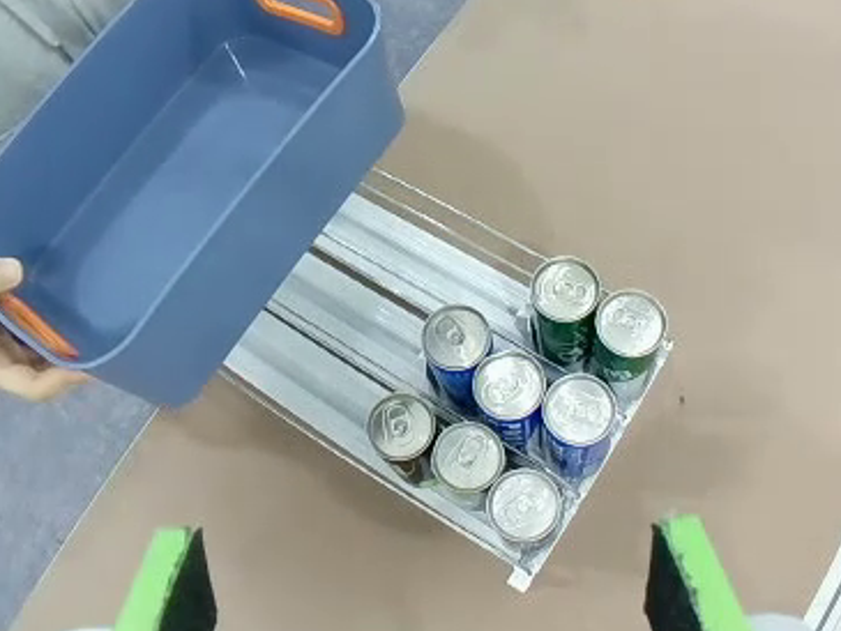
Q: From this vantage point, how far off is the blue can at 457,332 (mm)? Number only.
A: 600
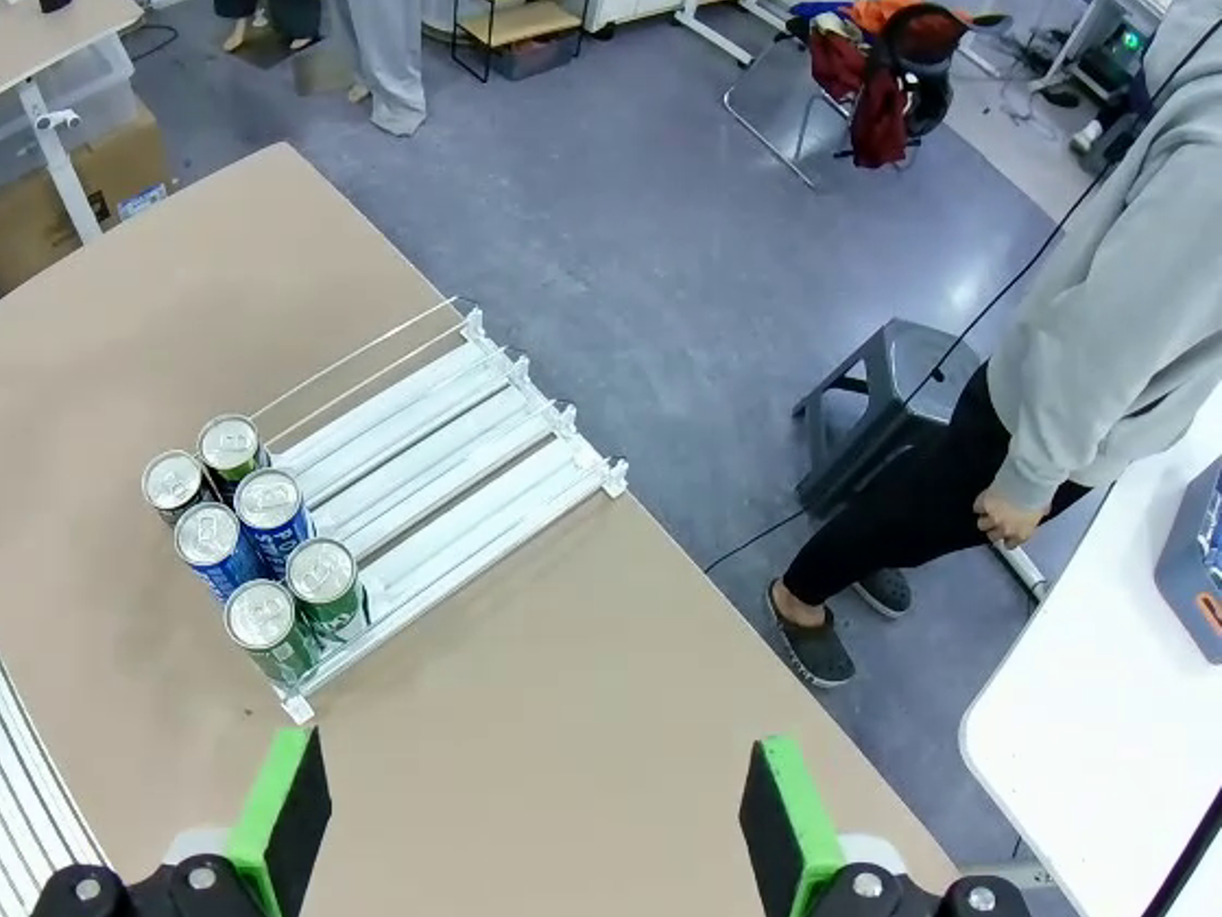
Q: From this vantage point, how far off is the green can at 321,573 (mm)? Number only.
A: 555
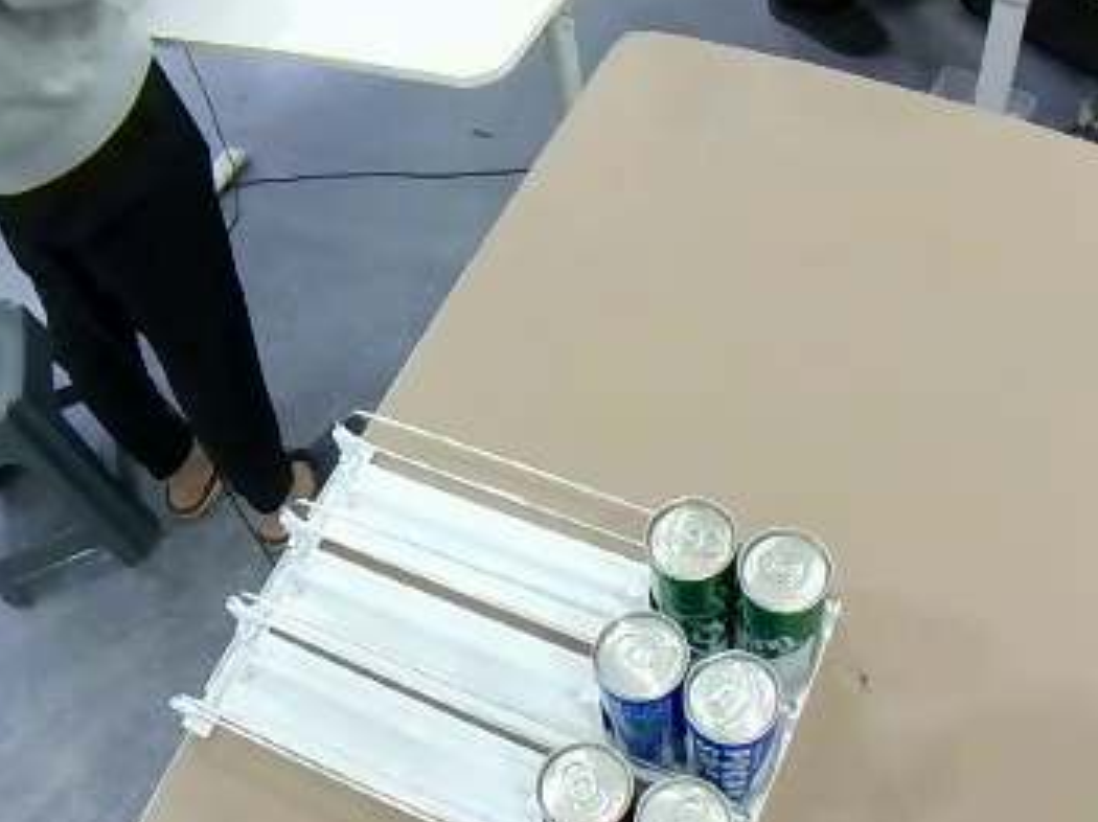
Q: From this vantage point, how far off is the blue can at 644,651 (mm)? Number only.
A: 590
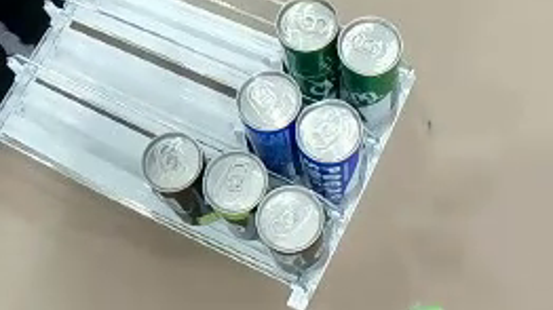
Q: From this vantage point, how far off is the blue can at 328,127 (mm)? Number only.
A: 571
